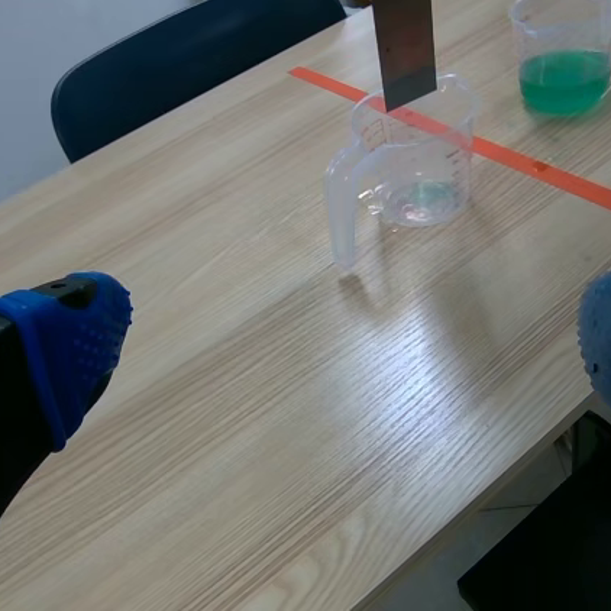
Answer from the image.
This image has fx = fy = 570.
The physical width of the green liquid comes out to 7.3 centimeters.
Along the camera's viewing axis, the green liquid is 48.3 centimeters out.
